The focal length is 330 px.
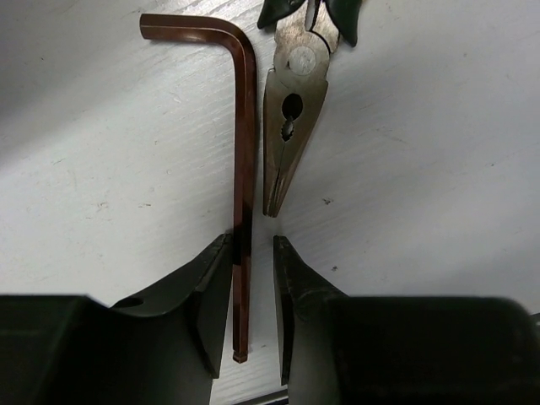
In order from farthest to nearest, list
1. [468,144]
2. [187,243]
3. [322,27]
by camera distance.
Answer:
[187,243]
[468,144]
[322,27]

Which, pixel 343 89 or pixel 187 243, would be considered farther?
pixel 187 243

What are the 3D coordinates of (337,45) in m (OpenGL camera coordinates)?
(0.026, 0.057, -0.117)

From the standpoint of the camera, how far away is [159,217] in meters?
0.146

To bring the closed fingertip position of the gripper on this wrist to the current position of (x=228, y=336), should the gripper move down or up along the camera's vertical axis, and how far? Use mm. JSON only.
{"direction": "down", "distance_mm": 52}

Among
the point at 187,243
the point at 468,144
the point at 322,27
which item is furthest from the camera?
the point at 187,243

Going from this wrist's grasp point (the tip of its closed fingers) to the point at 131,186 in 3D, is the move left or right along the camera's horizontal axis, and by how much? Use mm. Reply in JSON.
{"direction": "left", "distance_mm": 51}

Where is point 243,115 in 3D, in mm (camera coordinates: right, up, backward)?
(-8, 34, -125)

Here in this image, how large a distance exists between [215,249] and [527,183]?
0.131 m

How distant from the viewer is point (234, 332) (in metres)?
0.170

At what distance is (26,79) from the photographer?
12.4 centimetres

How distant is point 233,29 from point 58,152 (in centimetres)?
8.6

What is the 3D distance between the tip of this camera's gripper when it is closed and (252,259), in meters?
0.010

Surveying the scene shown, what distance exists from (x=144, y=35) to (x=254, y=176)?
0.065m

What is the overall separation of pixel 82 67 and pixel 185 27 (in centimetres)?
4.2

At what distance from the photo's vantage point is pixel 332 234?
0.148 m

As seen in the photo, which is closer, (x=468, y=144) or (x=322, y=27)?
(x=322, y=27)

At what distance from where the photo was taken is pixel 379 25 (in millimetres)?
114

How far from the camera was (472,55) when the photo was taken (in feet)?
0.384

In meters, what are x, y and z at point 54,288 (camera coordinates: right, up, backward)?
(-0.105, -0.042, -0.164)

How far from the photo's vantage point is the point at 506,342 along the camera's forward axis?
0.102 ft

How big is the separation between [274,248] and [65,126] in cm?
9.8

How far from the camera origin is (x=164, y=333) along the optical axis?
0.055 metres

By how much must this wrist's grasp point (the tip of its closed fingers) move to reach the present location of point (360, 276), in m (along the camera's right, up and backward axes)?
(0.051, -0.017, -0.008)

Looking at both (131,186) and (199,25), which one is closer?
(199,25)

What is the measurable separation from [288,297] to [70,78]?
0.114 m

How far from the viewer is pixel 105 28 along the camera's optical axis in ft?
0.381
